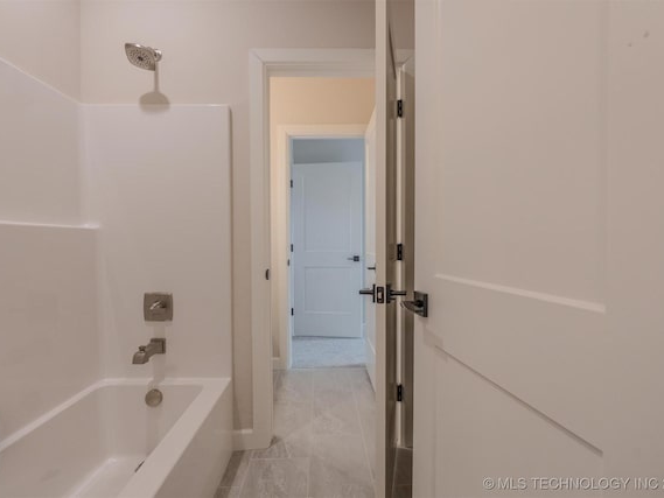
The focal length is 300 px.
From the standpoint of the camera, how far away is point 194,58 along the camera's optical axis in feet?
5.08

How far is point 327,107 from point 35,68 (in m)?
1.84

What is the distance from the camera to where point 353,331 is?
348cm

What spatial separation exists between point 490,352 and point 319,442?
1403 millimetres

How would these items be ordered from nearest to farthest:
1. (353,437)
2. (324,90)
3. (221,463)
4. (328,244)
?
(221,463)
(353,437)
(324,90)
(328,244)

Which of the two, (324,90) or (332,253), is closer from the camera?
(324,90)

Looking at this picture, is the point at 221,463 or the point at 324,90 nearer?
the point at 221,463

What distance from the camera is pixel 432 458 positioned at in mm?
860

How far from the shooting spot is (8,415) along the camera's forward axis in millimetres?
1054

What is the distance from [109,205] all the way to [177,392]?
103 centimetres

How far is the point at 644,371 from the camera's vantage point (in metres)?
0.38

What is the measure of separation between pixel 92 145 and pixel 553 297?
1.99 meters

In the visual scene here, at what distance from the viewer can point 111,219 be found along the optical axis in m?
1.52

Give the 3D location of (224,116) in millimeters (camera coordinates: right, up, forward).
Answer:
(-563, 694, 1527)

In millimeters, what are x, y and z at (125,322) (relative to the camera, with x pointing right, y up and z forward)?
(-1096, -389, 1533)

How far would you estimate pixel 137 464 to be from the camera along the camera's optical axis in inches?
55.4

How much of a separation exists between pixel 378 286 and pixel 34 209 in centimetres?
144

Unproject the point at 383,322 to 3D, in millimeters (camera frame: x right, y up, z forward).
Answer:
(177, -256, 1035)

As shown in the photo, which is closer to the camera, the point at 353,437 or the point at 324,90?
the point at 353,437

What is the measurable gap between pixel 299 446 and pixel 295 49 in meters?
2.15

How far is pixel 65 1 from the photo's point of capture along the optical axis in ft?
4.66

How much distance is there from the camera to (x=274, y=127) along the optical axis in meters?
2.52

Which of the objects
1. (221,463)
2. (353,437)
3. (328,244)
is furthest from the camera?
(328,244)
